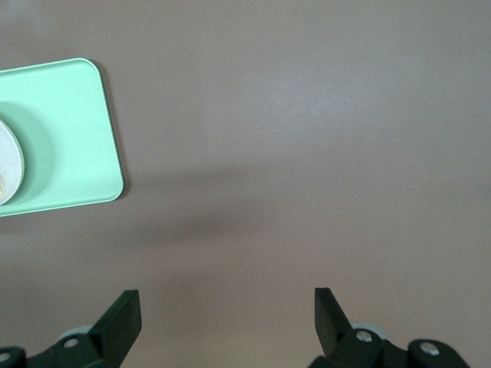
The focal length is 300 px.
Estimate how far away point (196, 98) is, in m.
0.543
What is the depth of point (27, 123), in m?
0.557
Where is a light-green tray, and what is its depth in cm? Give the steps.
Position in the image: (54, 106)
Opposite edges: (42, 65), (63, 207)
Size in pixels = sqrt((63 - 42)^2 + (207 - 65)^2) = 144 px
Real size: about 26.9 cm
Depth = focal length * real size / size in pixels = 300 * 26.9 / 144 = 56.0 cm
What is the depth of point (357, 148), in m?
0.545
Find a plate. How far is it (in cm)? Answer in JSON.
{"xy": [11, 152], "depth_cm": 56.6}
